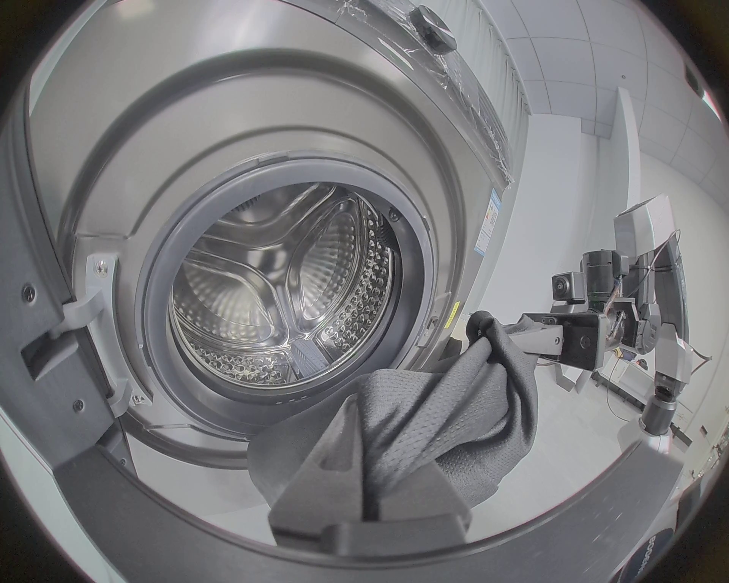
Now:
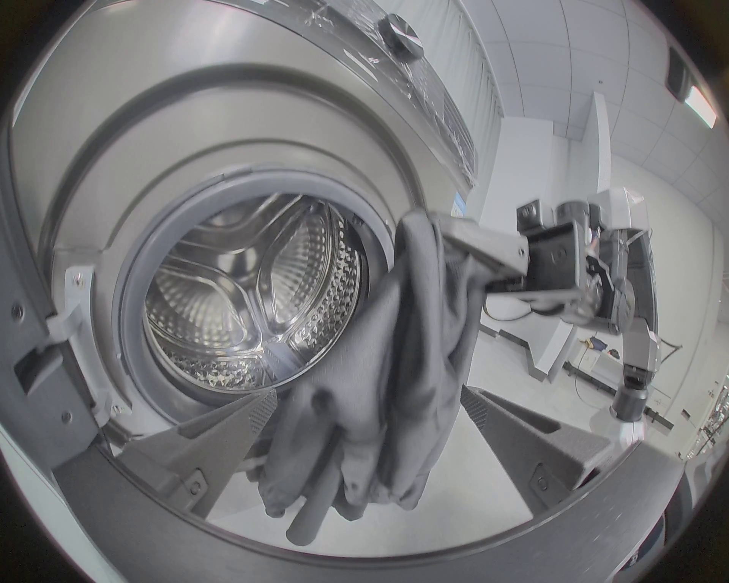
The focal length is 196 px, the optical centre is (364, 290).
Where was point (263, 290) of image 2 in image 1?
[292, 287]
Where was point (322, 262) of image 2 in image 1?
[351, 260]
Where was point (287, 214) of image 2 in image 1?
[317, 212]
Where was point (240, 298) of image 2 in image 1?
[268, 294]
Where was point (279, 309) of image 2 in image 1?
[307, 307]
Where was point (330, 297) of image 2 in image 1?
[359, 296]
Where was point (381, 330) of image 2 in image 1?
moved
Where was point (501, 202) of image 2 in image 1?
[534, 202]
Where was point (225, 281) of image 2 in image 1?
[255, 277]
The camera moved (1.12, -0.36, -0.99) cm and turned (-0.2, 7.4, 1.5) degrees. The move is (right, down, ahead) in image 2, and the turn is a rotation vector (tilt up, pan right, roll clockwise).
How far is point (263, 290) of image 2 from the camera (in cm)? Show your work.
Same point in image 1: (292, 287)
Lens distortion: too large to triangulate
Depth by eye: about 44.1 cm
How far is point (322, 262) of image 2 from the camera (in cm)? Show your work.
Same point in image 1: (351, 260)
Lens distortion: small
Without the rotation = (351, 260) rotated by (0.2, -7.4, -1.5) degrees = (324, 259)
Shift in y = 259 - 262 = -3 px, too small to triangulate
Depth by eye: about 53.0 cm
